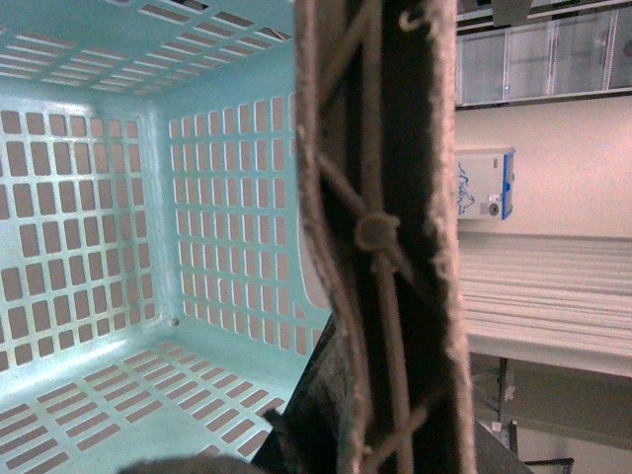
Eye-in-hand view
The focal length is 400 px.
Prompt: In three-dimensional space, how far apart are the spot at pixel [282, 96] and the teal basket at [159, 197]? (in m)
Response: ~0.142m

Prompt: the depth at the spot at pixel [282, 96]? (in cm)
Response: ~25.2cm

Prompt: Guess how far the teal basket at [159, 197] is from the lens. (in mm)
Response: ~325mm

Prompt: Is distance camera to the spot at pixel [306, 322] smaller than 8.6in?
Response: no

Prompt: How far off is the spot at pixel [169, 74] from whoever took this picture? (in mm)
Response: ~265mm

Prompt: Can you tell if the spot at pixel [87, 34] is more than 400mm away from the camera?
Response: no

